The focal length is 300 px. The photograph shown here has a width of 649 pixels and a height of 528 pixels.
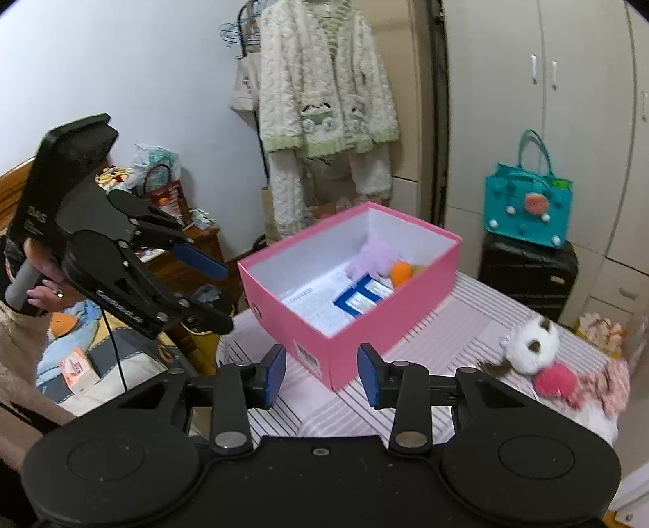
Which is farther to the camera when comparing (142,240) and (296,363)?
(296,363)

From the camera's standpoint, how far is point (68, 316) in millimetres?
741

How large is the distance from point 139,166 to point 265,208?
0.743 m

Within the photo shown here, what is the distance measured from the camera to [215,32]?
111.0 centimetres

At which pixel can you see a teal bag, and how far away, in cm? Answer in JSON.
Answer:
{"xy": [526, 204], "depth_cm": 76.5}

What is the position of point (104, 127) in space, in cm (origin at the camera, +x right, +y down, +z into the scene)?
(-17.1, -11.1, 17.6)

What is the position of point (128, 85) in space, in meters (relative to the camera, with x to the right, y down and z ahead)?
(-0.847, -0.800, 0.963)

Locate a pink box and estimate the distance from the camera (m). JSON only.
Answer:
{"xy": [339, 354], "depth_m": 0.328}

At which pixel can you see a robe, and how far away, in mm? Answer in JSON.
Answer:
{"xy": [325, 101], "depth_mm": 953}

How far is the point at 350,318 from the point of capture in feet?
1.558

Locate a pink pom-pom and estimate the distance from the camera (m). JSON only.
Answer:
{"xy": [555, 382], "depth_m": 0.292}

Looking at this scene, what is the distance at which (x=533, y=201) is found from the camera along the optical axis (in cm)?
74.5

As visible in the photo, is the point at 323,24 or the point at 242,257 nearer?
the point at 323,24

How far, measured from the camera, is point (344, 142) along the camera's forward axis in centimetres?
106.0

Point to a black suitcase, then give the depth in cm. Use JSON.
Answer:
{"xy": [528, 277], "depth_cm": 83.7}

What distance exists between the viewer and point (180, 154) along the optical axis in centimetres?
128.4

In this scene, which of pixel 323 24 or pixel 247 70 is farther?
pixel 247 70

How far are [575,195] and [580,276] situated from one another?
327mm

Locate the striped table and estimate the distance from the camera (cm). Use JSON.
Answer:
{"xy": [448, 327], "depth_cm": 44.2}

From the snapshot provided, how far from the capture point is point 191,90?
118.8cm

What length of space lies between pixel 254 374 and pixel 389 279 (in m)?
0.466

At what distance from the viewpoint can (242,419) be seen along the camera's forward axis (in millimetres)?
63

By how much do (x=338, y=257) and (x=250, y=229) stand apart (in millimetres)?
1270
